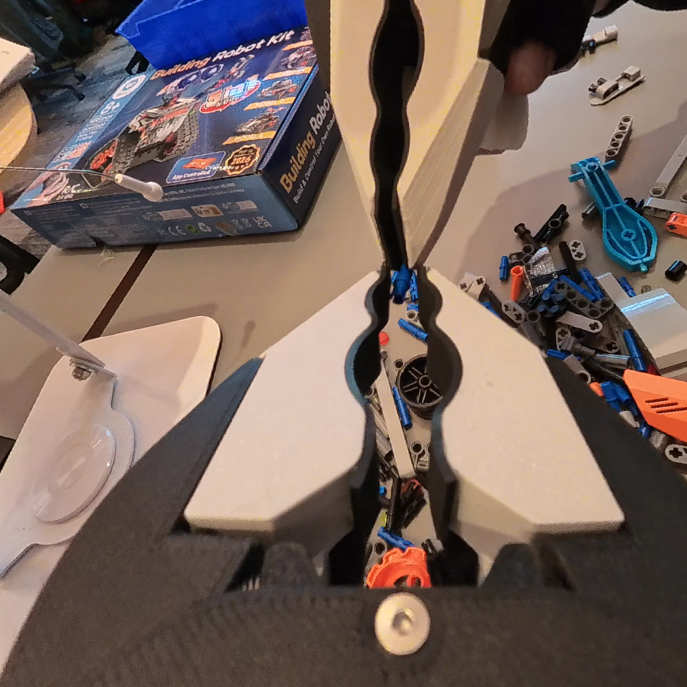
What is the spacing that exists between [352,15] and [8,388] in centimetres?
43.0

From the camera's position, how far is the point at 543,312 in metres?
0.22

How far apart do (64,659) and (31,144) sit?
26.5 centimetres

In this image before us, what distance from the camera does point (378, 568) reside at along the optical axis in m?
0.20

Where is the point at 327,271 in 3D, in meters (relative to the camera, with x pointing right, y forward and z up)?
(-0.009, 0.325, 0.054)

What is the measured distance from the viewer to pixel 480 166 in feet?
1.01

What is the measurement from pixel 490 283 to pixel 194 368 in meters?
0.21

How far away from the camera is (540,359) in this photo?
8.9cm

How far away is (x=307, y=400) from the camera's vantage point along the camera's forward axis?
0.09 m

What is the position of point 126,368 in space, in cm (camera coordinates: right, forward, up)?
(-16.0, 36.5, -1.7)

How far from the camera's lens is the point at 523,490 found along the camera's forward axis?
66mm

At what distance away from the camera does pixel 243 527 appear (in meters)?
0.07

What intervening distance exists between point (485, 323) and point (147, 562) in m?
0.08

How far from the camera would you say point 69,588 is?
0.209 feet

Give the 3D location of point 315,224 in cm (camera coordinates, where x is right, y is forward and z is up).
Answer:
(-1.9, 35.9, 9.8)

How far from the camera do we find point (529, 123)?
1.004ft

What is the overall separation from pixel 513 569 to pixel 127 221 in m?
0.45
